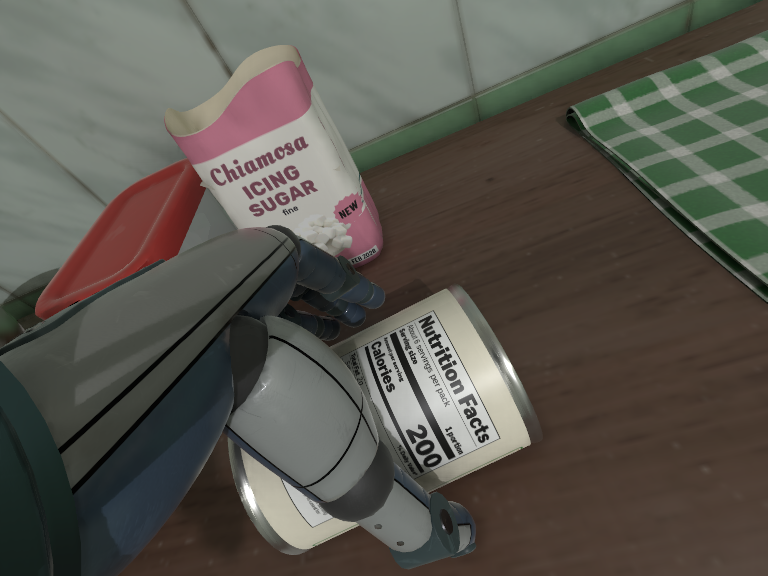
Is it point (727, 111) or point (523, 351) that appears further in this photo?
point (727, 111)

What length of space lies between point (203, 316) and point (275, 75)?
175 mm

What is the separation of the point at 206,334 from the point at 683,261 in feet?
0.784

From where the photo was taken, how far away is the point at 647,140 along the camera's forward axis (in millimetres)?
265

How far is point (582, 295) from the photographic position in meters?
0.213

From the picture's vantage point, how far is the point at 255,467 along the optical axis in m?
0.138

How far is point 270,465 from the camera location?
0.084 m

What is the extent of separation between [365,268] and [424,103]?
7.33 inches

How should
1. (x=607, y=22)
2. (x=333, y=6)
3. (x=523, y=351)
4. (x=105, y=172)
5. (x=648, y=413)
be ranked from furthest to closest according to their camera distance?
(x=105, y=172), (x=607, y=22), (x=333, y=6), (x=523, y=351), (x=648, y=413)

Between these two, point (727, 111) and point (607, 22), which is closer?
point (727, 111)

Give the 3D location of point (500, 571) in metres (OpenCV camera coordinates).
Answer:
(0.046, 0.113, 0.149)

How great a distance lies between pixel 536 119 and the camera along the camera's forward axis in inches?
13.57

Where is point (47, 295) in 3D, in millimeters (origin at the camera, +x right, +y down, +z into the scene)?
(-224, 5, 248)

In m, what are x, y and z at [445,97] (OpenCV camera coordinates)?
(0.060, -0.186, 0.364)

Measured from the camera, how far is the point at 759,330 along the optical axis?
0.169 metres

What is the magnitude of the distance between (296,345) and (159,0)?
13.71 inches

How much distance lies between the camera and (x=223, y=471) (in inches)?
8.91

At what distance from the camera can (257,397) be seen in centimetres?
7.7

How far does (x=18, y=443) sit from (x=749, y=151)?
34.0 cm

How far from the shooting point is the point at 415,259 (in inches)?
11.18

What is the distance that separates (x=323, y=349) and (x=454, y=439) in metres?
0.071

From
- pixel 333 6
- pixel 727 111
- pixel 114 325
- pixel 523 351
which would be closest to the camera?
pixel 114 325
